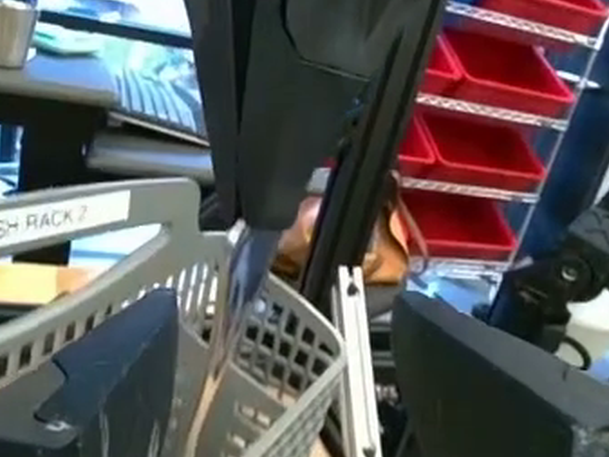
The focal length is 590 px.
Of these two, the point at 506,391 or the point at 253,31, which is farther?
the point at 253,31

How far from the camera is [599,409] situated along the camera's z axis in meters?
0.067

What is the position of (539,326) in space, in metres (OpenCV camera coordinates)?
(0.210, 0.088, 0.571)

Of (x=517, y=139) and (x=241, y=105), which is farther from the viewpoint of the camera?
(x=517, y=139)

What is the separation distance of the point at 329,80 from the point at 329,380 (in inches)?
7.06

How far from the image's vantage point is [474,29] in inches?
85.09

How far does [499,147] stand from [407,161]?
0.498 meters

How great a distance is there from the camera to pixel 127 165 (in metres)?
0.696

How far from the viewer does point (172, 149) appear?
0.783 m

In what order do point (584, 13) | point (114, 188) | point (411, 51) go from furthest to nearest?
point (584, 13) → point (411, 51) → point (114, 188)

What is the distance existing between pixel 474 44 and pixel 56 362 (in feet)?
7.597

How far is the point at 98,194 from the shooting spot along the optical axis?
0.671 feet

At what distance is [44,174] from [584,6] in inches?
86.11

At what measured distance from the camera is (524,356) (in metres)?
0.079

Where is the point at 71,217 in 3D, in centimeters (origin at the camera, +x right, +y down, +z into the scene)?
(-8.2, -0.4, 19.7)

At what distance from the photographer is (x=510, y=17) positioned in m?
2.159

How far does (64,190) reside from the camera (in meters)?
0.192
